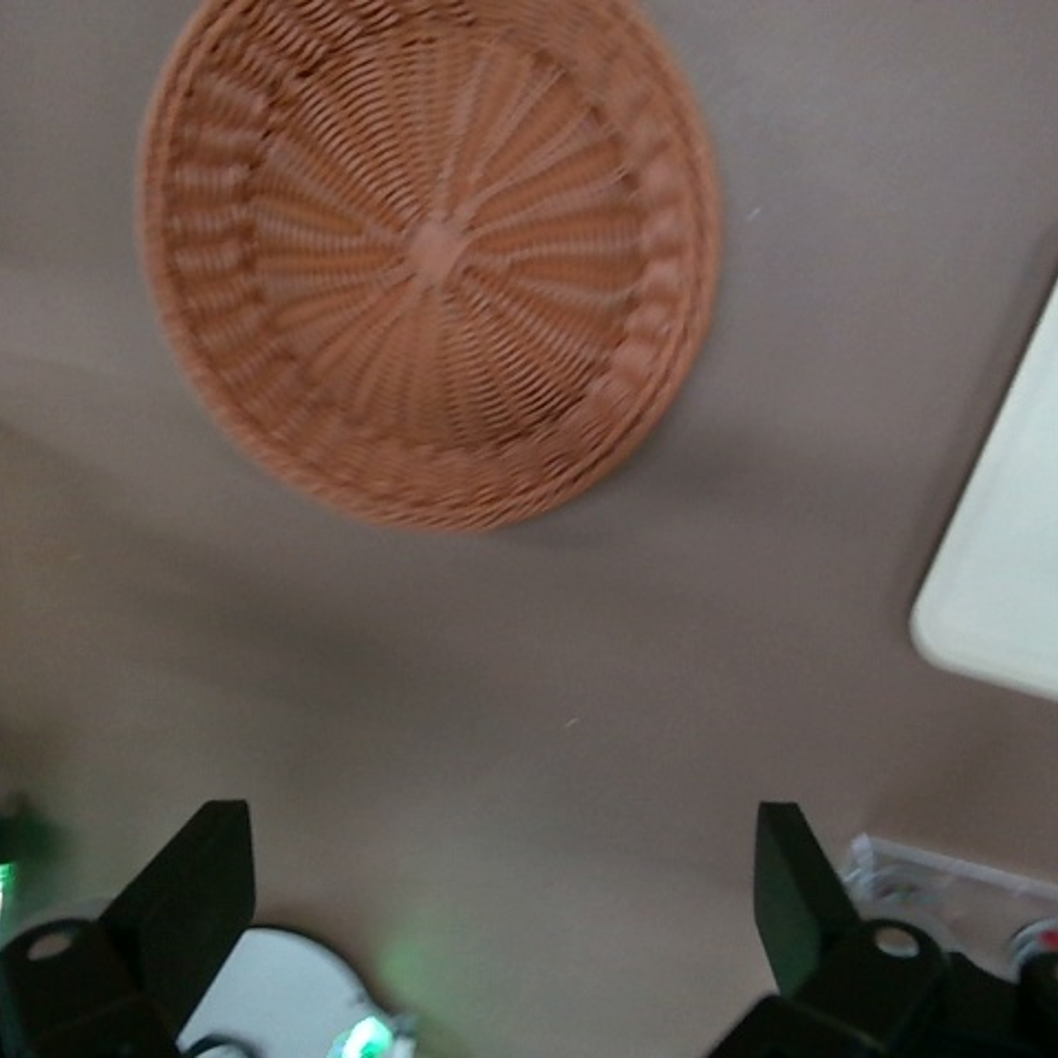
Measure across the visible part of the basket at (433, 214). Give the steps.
True size ≈ 28.9 cm
Edges: (146, 265), (717, 265)
Size in pixels = 717 − 146 = 571 px
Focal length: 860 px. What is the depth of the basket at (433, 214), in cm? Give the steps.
Depth = focal length × true size / size in pixels = 860 × 28.9 / 571 = 43.5 cm
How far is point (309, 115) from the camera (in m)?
0.445
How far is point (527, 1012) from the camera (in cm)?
65.1
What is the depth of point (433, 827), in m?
0.603
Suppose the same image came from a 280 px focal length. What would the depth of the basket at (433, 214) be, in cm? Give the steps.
Depth = focal length × true size / size in pixels = 280 × 28.9 / 571 = 14.2 cm
